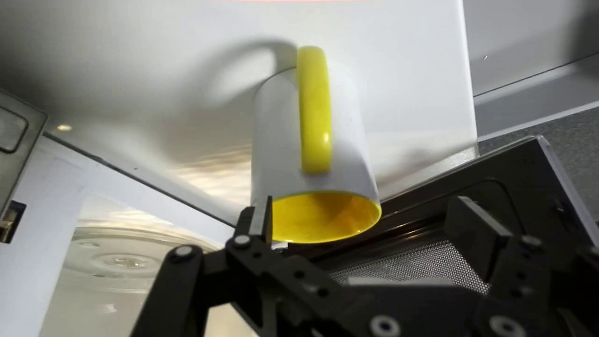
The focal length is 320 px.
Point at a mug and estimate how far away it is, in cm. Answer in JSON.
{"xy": [310, 169], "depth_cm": 16.5}
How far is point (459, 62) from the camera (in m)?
0.219
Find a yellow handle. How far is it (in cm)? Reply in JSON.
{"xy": [312, 73], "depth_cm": 16.5}
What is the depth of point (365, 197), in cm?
17.4
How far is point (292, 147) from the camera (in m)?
0.183
